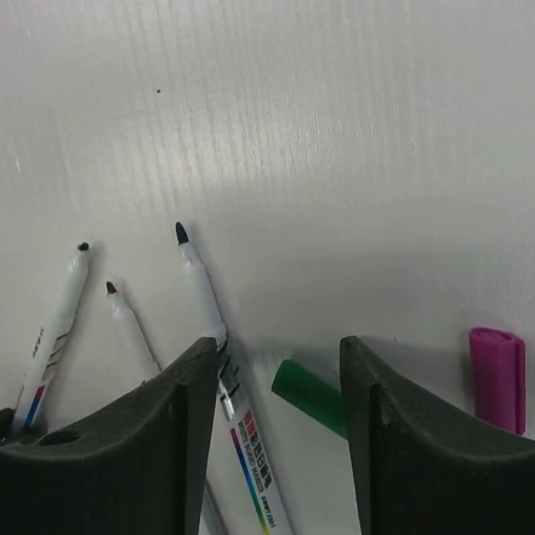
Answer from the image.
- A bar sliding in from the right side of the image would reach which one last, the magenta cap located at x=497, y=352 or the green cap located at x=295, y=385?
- the green cap
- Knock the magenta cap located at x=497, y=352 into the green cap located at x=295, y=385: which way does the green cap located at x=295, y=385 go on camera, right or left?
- left
